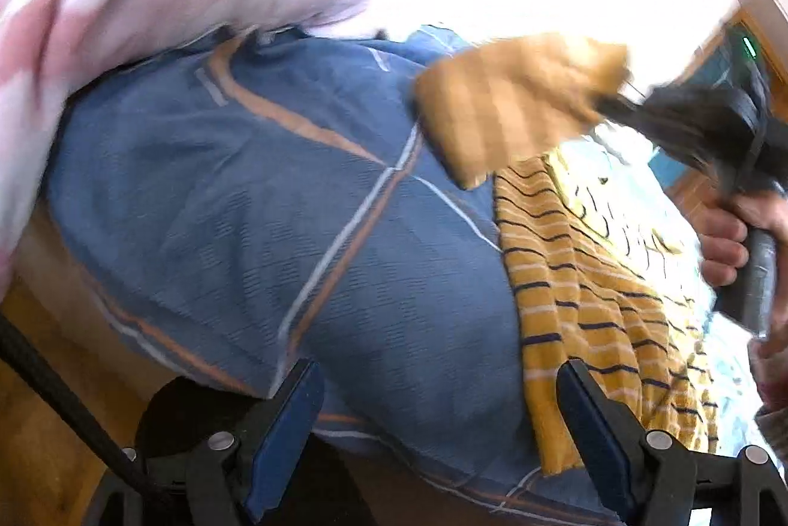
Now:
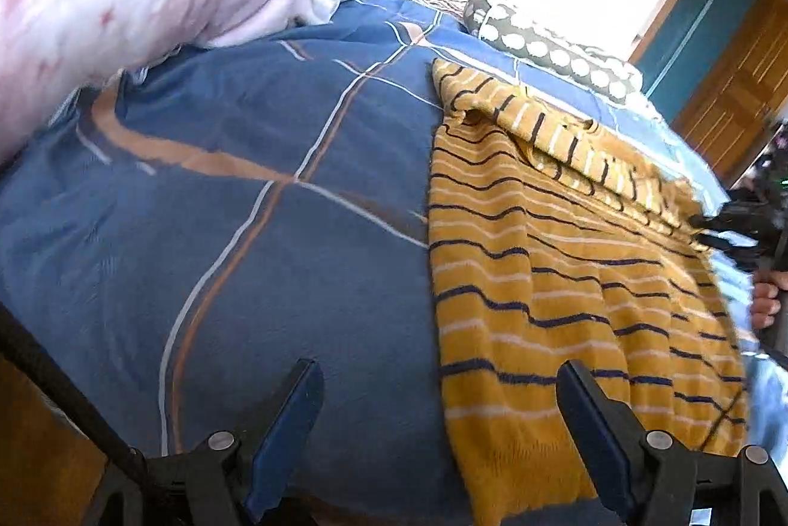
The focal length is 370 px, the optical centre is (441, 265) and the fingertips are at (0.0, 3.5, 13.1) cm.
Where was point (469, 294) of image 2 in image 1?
[544, 288]
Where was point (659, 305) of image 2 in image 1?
[661, 330]
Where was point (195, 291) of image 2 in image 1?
[339, 238]
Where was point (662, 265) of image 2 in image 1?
[662, 302]
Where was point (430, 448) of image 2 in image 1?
[513, 400]
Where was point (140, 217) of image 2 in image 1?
[266, 164]
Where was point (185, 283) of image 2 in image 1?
[328, 229]
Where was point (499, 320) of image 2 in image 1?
[561, 312]
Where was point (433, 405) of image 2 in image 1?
[516, 366]
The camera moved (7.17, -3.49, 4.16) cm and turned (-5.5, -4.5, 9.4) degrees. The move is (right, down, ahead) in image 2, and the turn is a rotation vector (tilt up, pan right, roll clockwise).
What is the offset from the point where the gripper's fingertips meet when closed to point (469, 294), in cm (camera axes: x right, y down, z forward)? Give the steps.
In image 1: (544, 288)
Lens distortion: small
Without the rotation = (544, 288) rotated by (5.5, 4.5, -9.4) degrees = (576, 233)
Parallax in x = 576 - 469 = 107 px
Pixels from centre = 576 - 441 = 135 px
Depth = (focal length * move right - pixels from centre * move ahead) / parallax = (370 * 7.17 - 135 * 4.16) / 107 = (2652.9 - 561.6) / 107 = 2091.3 / 107 = 19.5 cm
Right of the camera = (x - centre x) * depth / focal length = (469 - 441) * 19.5 / 370 = 1.5 cm
Down from the camera = (y - centre y) * depth / focal length = (294 - 265) * 19.5 / 370 = 1.5 cm
Offset = (right, down, depth) - fingertips = (1.5, 1.5, 19.5) - (0.0, 3.5, 13.1) = (1.5, -2.0, 6.4) cm
If I closed now, would that point be between the fingertips? no
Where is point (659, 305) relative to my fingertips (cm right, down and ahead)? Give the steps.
In image 1: (661, 330)
Lens distortion: large, but it mostly cancels out here
Without the rotation = (661, 330) rotated by (5.5, 4.5, -9.4) degrees = (706, 256)
Parallax in y = 256 - 305 = -49 px
Pixels from centre = 256 - 265 = -9 px
Depth = (focal length * move down - pixels from centre * move ahead) / parallax = (370 * (-3.49) - (-9) * 4.16) / (-49) = (-1291.3 - (-37.44)) / (-49) = -1253.86 / (-49) = 25.6 cm
Right of the camera: about 17.4 cm
Down from the camera: about 3.2 cm
Offset = (right, down, depth) - fingertips = (17.4, 3.2, 25.6) - (0.0, 3.5, 13.1) = (17.4, -0.3, 12.5) cm
If I closed now, would that point be between the fingertips? no
